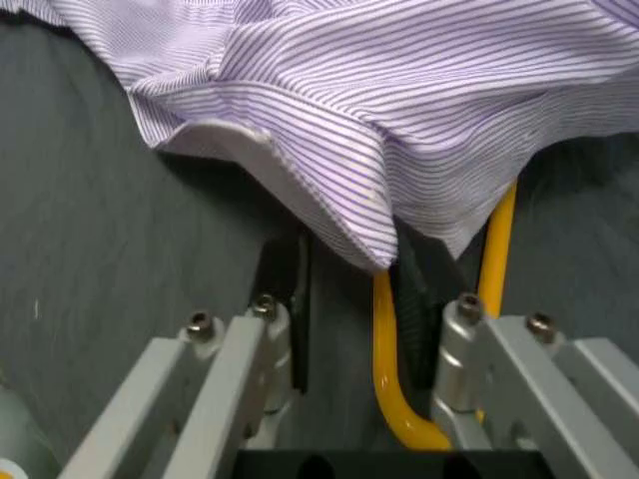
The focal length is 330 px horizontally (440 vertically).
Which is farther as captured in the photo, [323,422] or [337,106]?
[323,422]

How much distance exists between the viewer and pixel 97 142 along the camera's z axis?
18.8 centimetres

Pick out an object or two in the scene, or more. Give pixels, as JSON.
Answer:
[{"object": "yellow hanger", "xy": [384, 369]}]

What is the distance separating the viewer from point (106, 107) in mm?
192

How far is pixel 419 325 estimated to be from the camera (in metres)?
0.10

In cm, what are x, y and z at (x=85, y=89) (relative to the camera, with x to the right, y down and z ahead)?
(-13.8, -6.8, 19.4)

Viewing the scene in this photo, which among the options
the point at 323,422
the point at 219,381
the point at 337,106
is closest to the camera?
the point at 219,381

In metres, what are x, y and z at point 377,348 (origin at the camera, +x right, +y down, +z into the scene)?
(0.030, 0.039, 0.157)

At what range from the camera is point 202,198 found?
18.2 centimetres

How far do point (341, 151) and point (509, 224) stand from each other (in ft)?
0.40

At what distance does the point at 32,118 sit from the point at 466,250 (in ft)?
0.84

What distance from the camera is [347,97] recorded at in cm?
11.1

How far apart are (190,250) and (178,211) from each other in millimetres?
19

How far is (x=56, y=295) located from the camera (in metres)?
0.17

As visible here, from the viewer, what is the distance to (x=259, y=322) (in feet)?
0.27

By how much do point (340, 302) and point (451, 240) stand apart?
0.194 ft

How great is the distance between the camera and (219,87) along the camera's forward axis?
0.13 m

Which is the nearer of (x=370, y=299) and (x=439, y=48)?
(x=439, y=48)
